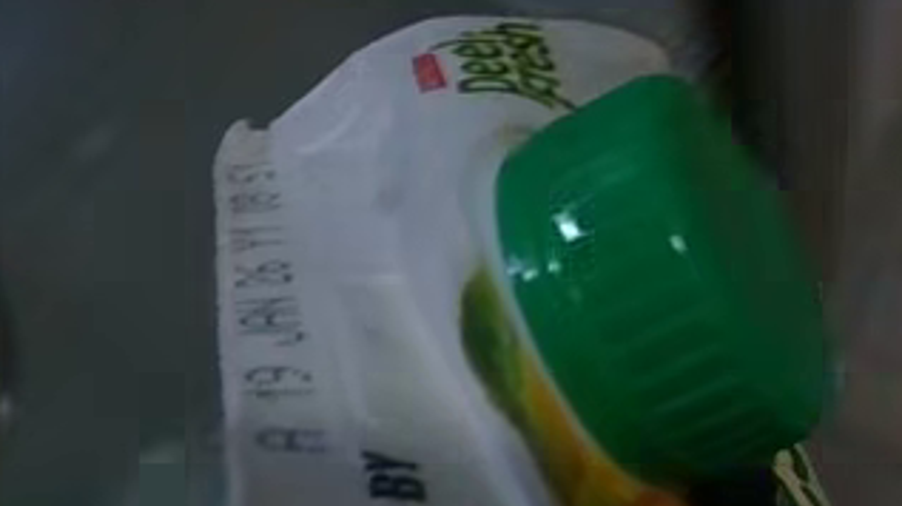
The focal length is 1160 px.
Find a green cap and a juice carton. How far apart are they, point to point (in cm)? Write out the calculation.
Green cap: at (664, 316), depth: about 6.4 cm
Juice carton: at (408, 385), depth: about 6.8 cm
Gap in the image plane: about 1.5 cm
Depth gap = 6.8 - 6.4 = 0.4 cm
Straight-line distance = sqrt(gap in the image plane^2 + depth gap^2) = sqrt(1.5^2 + 0.4^2) = 1.6 cm
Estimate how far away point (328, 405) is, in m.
0.07
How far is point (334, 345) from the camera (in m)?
0.07
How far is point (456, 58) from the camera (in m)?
0.09
